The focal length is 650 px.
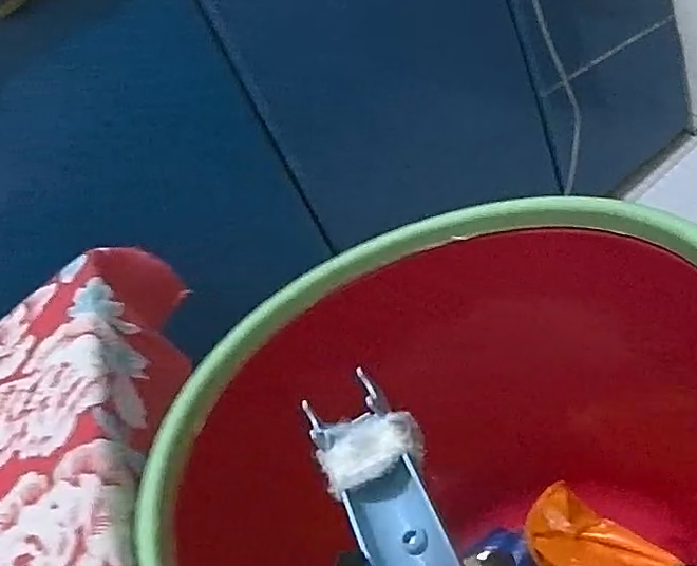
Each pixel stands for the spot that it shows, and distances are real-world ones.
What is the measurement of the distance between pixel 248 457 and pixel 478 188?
675 millimetres

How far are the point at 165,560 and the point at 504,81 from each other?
2.573ft

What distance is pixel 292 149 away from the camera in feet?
2.370

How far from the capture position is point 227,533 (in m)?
0.259

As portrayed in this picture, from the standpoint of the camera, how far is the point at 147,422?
30.6 centimetres

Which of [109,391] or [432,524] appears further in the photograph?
[109,391]

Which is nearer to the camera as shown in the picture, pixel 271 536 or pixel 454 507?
pixel 271 536

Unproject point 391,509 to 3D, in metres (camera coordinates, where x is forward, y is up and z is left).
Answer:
(0.124, -0.045, -0.008)

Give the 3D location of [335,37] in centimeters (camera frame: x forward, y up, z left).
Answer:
(69.9, 27.9, 2.0)

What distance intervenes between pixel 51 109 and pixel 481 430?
49.4 centimetres

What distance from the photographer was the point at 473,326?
31.6 centimetres

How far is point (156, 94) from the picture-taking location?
0.621m

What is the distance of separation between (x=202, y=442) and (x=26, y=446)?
0.334ft

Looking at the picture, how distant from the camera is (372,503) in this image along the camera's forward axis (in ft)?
0.416

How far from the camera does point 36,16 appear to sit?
20.81 inches

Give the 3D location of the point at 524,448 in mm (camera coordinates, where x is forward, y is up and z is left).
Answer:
(360, -95, -102)

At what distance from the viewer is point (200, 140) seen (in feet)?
2.175

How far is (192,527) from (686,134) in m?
1.201

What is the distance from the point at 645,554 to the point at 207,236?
54.1 centimetres

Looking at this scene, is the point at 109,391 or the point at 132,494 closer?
the point at 132,494

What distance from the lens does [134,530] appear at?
22.4cm

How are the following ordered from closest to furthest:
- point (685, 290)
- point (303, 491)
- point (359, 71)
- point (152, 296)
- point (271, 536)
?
point (685, 290)
point (271, 536)
point (303, 491)
point (152, 296)
point (359, 71)

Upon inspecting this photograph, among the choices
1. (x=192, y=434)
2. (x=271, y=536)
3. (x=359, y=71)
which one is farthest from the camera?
(x=359, y=71)
